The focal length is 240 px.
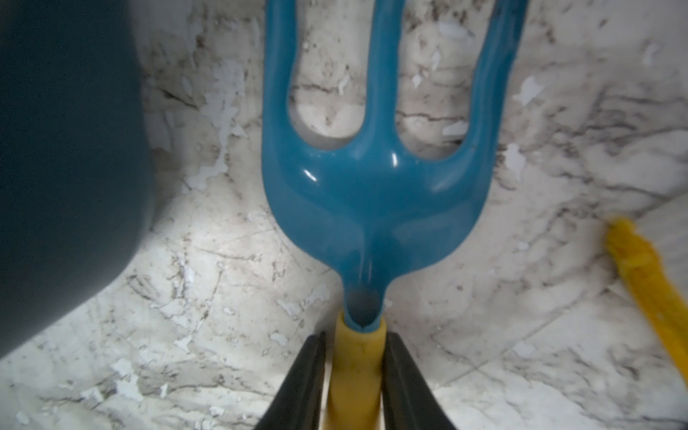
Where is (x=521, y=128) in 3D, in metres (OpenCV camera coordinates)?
(0.055, -0.025, 0.076)

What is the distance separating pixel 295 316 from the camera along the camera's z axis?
0.094m

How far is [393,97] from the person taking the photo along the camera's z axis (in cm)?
7.3

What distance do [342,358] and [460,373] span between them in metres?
0.054

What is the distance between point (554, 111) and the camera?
75mm

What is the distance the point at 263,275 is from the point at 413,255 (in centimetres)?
5.5

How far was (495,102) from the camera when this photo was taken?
0.235ft

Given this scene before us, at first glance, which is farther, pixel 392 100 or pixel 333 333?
pixel 333 333

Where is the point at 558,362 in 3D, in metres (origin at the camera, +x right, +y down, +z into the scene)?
(0.085, 0.055, 0.096)

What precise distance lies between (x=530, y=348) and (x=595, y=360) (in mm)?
27

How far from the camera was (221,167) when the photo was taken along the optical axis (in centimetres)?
8.1

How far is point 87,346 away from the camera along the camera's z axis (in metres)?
0.100

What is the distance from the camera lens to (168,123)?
78 millimetres

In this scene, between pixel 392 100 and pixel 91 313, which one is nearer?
pixel 392 100

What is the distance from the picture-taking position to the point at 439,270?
0.289 feet

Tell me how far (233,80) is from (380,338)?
0.089 meters
